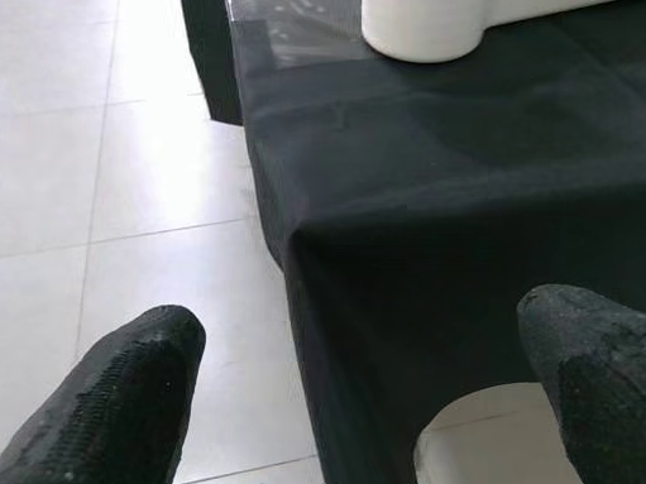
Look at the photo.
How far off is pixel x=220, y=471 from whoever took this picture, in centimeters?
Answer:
77.9 centimeters.
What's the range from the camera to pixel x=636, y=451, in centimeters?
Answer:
6.4 centimeters.
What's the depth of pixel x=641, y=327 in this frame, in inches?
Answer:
2.9 inches.
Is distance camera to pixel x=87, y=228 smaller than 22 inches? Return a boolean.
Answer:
False
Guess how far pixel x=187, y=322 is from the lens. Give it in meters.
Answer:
0.094 meters.
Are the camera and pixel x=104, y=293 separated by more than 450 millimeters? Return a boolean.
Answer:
True
